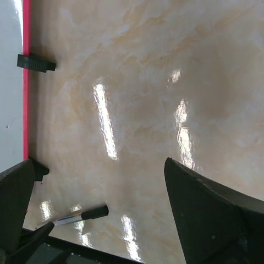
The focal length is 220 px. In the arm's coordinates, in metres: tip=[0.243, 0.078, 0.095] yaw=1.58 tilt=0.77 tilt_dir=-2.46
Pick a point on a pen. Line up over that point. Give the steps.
Pen: pixel (80, 215)
Where the gripper would land: (143, 132)
Gap right in the image ≈ -0.083 m
Gap up in the image ≈ -0.134 m
Image right, in the arm's axes = (cos(yaw), sin(yaw)) = (cos(1.58), sin(1.58)) = (-0.009, 1.000)
Image up, in the arm's axes = (-sin(yaw), cos(yaw)) = (-1.000, -0.009)
Move = gap right · image right + gap up · image up = -0.083 · (-0.009, 1.000) + (-0.134) · (-1.000, -0.009) = (0.135, -0.082) m
New position = tip + move = (0.243, 0.078) + (0.135, -0.082) = (0.378, -0.004) m
Length of the move = √(0.135² + (-0.082)²) = 0.158 m
Lined up before moving (within 0.02 m)? 0.158 ≥ 0.02, so no
